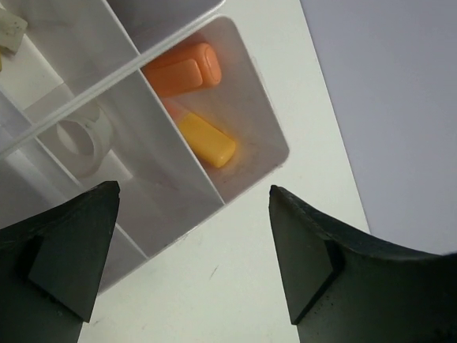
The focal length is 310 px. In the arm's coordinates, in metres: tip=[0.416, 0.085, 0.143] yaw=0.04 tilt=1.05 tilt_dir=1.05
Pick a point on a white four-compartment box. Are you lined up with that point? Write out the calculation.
White four-compartment box: pixel (86, 48)
Spot straight below the gripper: (94, 170)
Gap right in the picture ≈ -0.030 m
Gap up in the picture ≈ 0.072 m
Picture right, in the arm's axes = (cos(yaw), sin(yaw)) = (cos(0.04), sin(0.04)) = (0.999, 0.040)
Picture up, in the arm's axes = (-sin(yaw), cos(yaw)) = (-0.040, 0.999)
Move = gap right × picture right + gap up × picture up = -0.030 × (0.999, 0.040) + 0.072 × (-0.040, 0.999) = (-0.033, 0.071) m
Target = tip + move = (0.416, 0.085) + (-0.033, 0.071) = (0.383, 0.156) m
Distance to move = √((-0.033)² + 0.071²) = 0.078 m
Lined up (within 0.02 m)? 0.078 ≥ 0.02, so no
